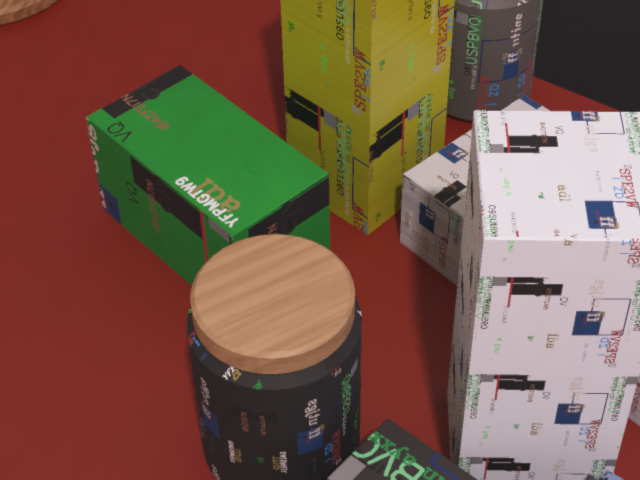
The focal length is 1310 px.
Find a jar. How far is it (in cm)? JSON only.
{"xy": [276, 359], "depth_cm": 56.4}
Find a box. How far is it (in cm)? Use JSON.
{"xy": [201, 173], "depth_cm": 70.5}
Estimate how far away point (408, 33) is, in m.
0.69
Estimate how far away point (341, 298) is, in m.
0.58
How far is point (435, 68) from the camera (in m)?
0.73
